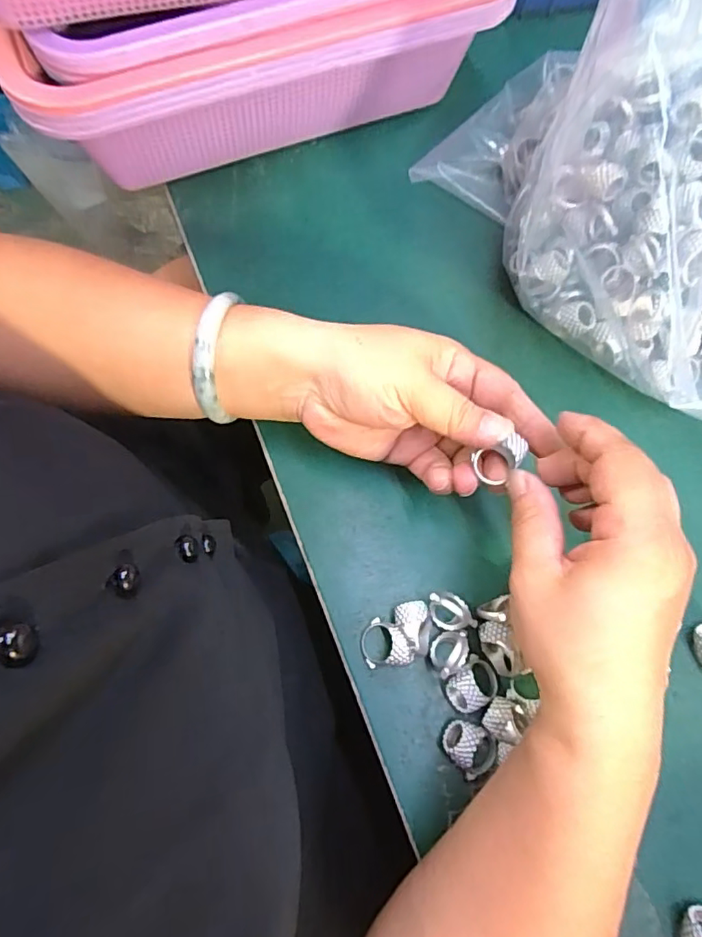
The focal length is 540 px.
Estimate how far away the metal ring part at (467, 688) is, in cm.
28.1
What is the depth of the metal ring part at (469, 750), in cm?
27.1
